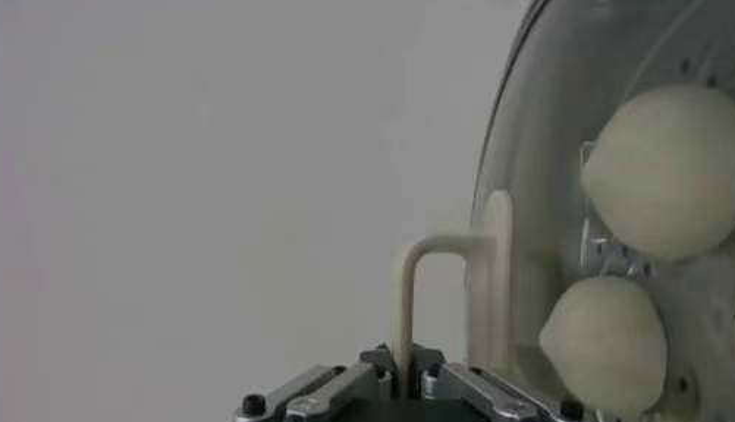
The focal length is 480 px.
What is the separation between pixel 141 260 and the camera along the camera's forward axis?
0.509 m

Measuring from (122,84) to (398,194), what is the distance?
322 millimetres

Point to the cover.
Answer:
(496,306)

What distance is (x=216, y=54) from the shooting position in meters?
0.537

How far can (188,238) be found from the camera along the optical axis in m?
0.512

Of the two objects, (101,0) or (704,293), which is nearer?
(704,293)

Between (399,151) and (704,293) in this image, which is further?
(399,151)

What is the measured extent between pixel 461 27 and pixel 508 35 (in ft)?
0.168

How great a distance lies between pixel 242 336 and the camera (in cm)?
49.3

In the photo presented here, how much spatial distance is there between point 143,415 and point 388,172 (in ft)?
1.156

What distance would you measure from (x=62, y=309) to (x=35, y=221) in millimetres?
98

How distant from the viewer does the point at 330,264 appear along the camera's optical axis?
1.651ft

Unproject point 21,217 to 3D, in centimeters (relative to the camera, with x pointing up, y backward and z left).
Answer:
(-0.7, -51.6, 36.6)

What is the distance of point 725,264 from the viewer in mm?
209

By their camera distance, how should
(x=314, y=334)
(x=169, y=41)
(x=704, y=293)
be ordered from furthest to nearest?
1. (x=169, y=41)
2. (x=314, y=334)
3. (x=704, y=293)

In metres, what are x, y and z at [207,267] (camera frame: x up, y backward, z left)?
(-0.059, -0.506, 0.167)

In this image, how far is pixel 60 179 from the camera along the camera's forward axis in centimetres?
52.2

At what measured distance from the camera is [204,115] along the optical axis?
533 millimetres
